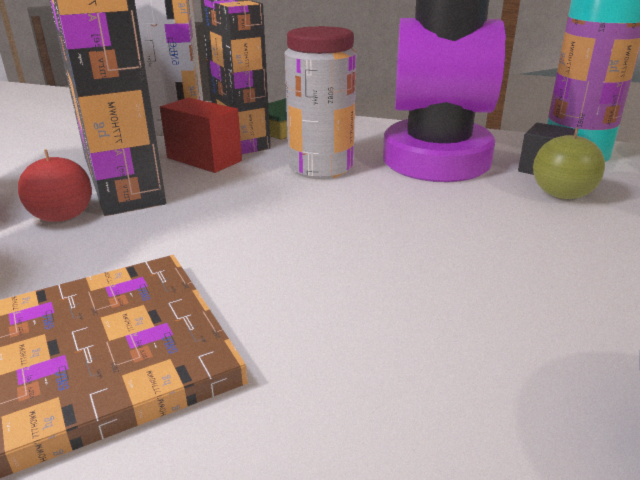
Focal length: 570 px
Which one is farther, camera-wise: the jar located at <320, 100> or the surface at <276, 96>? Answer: The surface at <276, 96>.
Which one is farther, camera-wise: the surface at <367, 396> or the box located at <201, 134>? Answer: The box located at <201, 134>.
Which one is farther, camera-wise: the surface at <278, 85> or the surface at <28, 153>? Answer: The surface at <278, 85>.
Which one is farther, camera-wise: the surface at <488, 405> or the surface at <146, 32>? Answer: The surface at <146, 32>.
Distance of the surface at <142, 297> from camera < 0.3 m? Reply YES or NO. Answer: NO.
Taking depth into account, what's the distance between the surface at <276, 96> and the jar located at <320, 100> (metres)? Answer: 3.271 m.
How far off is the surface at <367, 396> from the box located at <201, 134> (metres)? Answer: 0.377 m.
